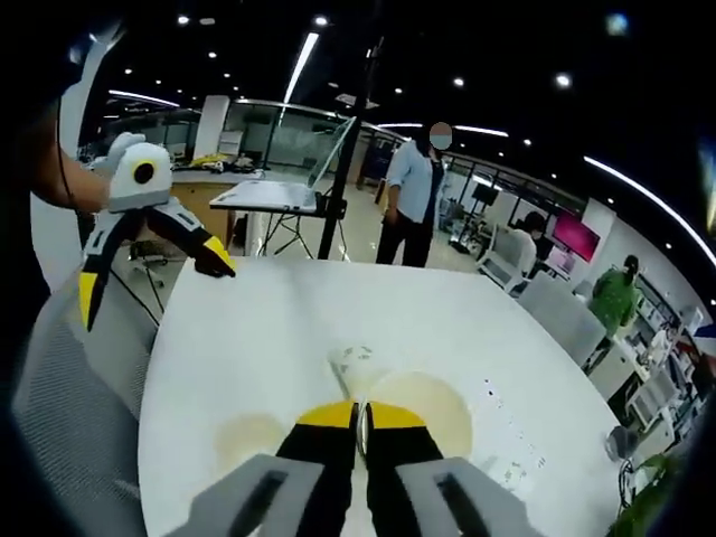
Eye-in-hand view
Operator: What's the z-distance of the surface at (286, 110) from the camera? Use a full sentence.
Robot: The camera depth at the surface at (286, 110) is 4793 millimeters.
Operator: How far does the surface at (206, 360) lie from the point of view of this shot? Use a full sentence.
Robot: The camera sees the surface at (206, 360) at a depth of 295 millimeters.
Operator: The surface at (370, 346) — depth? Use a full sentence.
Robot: Along the camera's viewing axis, the surface at (370, 346) is 436 millimeters out.
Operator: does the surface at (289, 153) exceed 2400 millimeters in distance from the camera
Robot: yes
